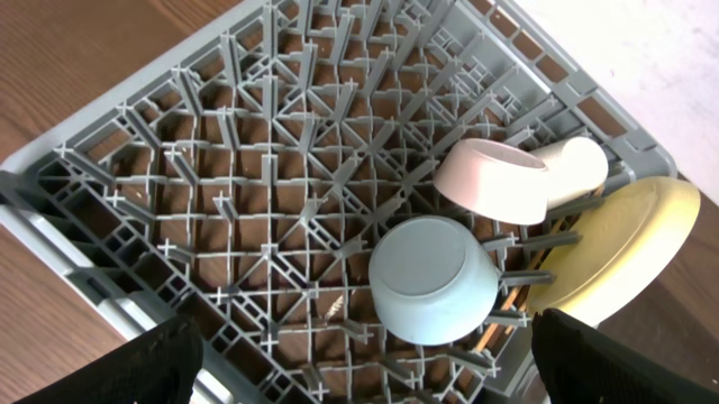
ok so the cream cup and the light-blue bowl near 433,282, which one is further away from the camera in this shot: The cream cup
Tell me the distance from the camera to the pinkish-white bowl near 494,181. 333 millimeters
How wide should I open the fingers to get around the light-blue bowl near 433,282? 111 millimeters
